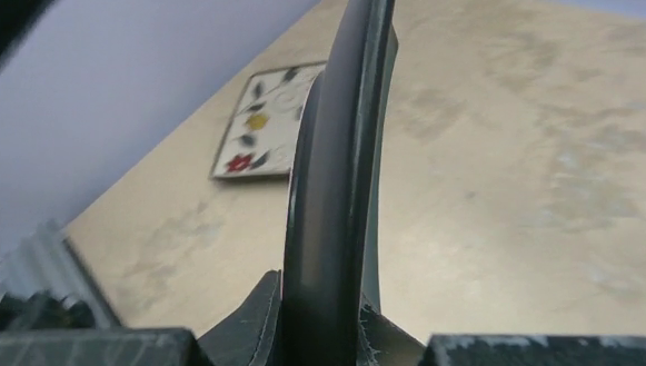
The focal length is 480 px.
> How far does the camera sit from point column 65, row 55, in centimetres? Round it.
66
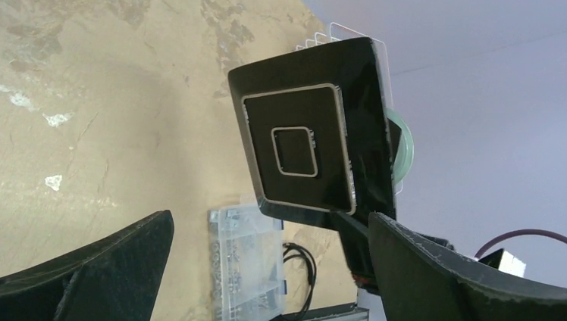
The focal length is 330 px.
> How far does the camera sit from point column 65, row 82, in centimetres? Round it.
37
